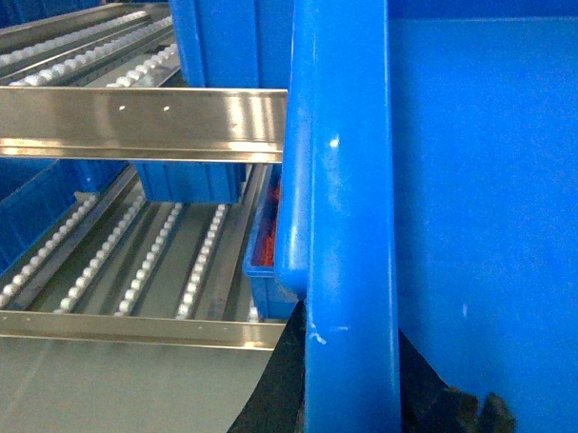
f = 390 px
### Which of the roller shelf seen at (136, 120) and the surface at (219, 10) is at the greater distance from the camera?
the roller shelf seen at (136, 120)

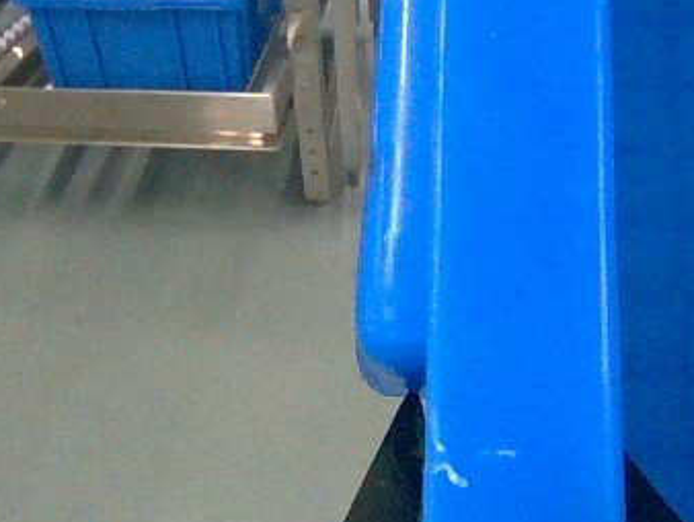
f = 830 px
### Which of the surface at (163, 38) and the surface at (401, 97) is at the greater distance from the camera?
the surface at (163, 38)

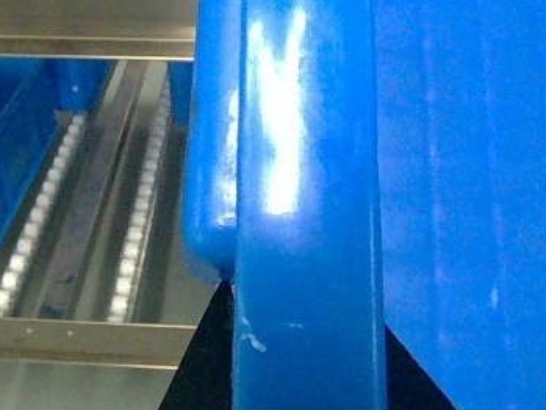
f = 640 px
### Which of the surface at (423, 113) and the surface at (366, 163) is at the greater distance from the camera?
the surface at (423, 113)

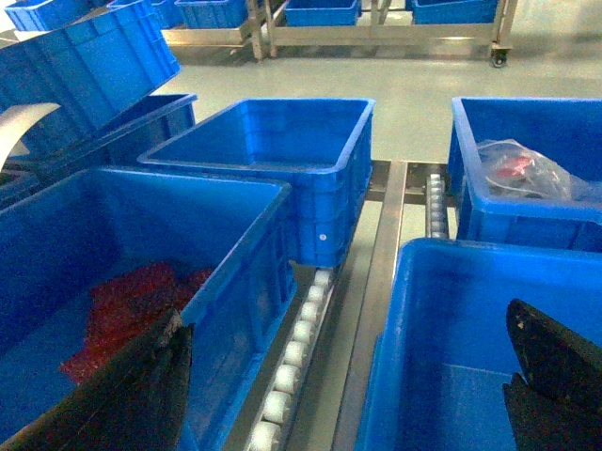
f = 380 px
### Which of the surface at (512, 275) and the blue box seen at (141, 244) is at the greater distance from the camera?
the blue box seen at (141, 244)

